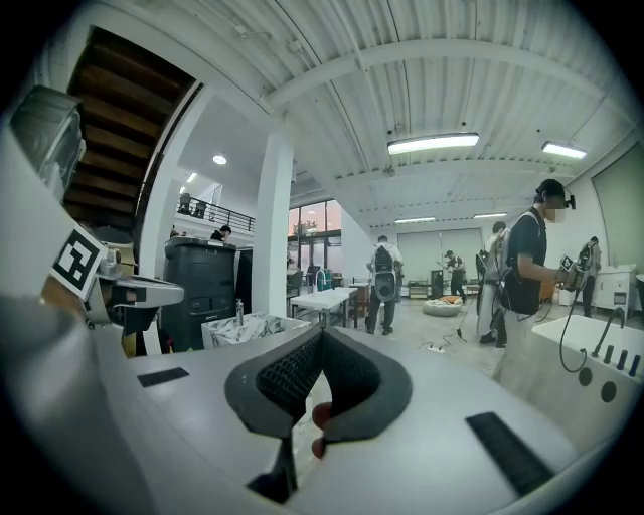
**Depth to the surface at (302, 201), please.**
Approx. 749.0 centimeters

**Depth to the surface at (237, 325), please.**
Approx. 82.6 centimeters

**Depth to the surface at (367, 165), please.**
Approx. 243.5 centimeters

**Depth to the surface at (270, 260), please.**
Approx. 121.5 centimeters

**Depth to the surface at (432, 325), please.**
Approx. 243.9 centimeters

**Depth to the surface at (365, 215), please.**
Approx. 478.7 centimeters

